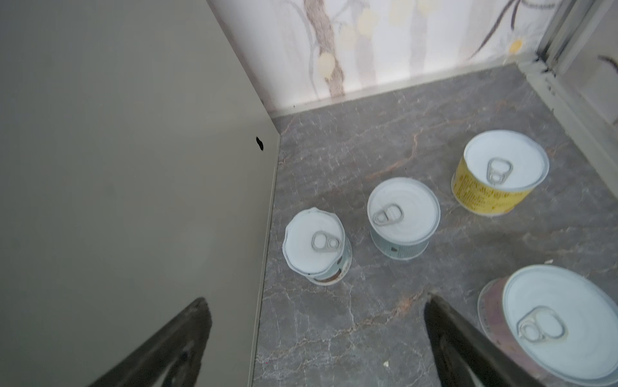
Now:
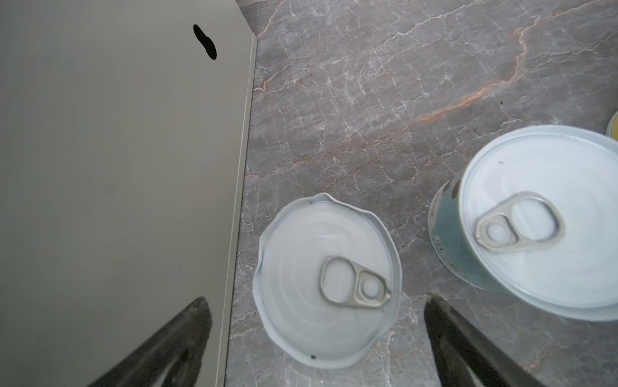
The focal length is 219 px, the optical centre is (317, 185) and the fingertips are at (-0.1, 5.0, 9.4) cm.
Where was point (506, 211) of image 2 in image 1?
[385, 210]
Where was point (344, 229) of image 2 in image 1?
[323, 221]
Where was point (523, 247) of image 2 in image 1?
[390, 222]
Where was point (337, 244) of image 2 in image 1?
[319, 227]
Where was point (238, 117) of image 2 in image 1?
[269, 178]
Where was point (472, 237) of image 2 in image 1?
[372, 221]
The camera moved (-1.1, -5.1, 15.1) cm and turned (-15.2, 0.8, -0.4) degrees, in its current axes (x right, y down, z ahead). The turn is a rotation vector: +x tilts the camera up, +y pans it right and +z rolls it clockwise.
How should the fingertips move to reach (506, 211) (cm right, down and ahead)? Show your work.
In image 1: (385, 210)
Lens distortion: small
Without the rotation = (385, 210) rotated by (15.2, -0.8, 0.4) degrees = (382, 152)
Disparity in x = 382 - 506 = -124 px
Pixels from centre = 382 - 317 = 65 px
Depth = (focal length * move right - pixels from centre * move ahead) / disparity = (219 * (-1.1) - 65 * 15.1) / (-124) = (-240.9 - 981.5) / (-124) = -1222.4 / (-124) = 9.9 cm
Right of the camera = (x - centre x) * depth / focal length = (506 - 317) * 9.9 / 219 = 8.5 cm
Down from the camera = (y - centre y) * depth / focal length = (211 - 185) * 9.9 / 219 = 1.2 cm
Offset = (right, down, depth) - fingertips = (8.5, 1.2, 9.9) - (-0.1, 5.0, 9.4) = (8.6, -3.8, 0.5) cm
Between the fingers? no
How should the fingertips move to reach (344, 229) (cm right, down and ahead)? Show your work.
In image 1: (323, 221)
Lens distortion: small
Without the rotation = (323, 221) rotated by (15.2, -0.8, 0.4) degrees = (320, 163)
Disparity in y = 163 - 229 = -66 px
Pixels from centre = 163 - 185 = -22 px
Depth = (focal length * move down - pixels from centre * move ahead) / disparity = (219 * (-5.1) - (-22) * 15.1) / (-66) = (-1116.9 - (-332.2)) / (-66) = -784.7 / (-66) = 11.9 cm
Right of the camera ~ 1.5 cm
Down from the camera ~ 2.2 cm
Offset = (right, down, depth) - fingertips = (1.5, 2.2, 11.9) - (-0.1, 5.0, 9.4) = (1.6, -2.8, 2.5) cm
Between the fingers? no
